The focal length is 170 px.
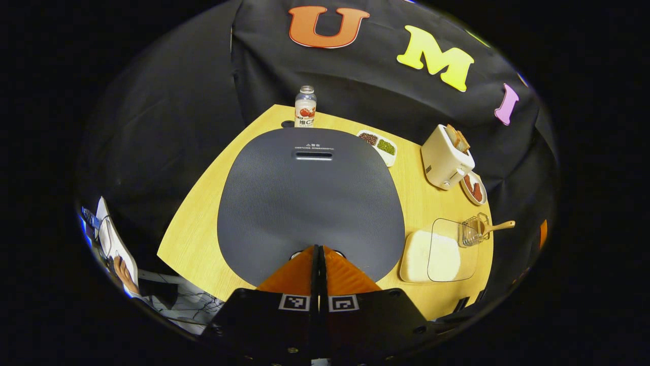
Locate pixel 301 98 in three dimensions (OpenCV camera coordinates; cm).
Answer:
(-6.1, -27.0, 38.1)

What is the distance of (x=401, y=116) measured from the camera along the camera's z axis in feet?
1.95

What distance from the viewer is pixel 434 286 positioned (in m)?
0.24

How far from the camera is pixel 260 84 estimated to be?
0.58m

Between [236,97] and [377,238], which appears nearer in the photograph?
[377,238]

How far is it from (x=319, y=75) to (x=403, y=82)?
1.118 feet

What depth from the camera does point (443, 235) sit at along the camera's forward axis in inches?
12.05

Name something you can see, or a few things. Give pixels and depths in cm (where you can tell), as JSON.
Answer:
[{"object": "small bottle", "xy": [305, 108], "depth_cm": 40.1}, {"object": "rice container", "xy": [440, 250], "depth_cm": 27.9}, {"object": "dark grey rice cooker", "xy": [309, 199], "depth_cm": 16.3}, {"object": "holder", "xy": [472, 231]}, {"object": "white toaster", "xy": [447, 157], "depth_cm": 36.0}, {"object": "wooden table", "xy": [198, 229], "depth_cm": 26.7}]

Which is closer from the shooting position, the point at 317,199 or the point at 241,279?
the point at 317,199

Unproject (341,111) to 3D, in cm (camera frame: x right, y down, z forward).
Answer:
(7.5, -36.4, 62.9)

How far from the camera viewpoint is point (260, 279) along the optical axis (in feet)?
0.38

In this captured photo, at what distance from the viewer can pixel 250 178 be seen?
0.547 feet

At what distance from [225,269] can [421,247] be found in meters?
0.41

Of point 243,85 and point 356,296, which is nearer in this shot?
point 356,296

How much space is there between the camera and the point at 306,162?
18.6 cm

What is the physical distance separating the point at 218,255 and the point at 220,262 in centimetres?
1.5

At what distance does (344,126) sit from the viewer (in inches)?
22.20
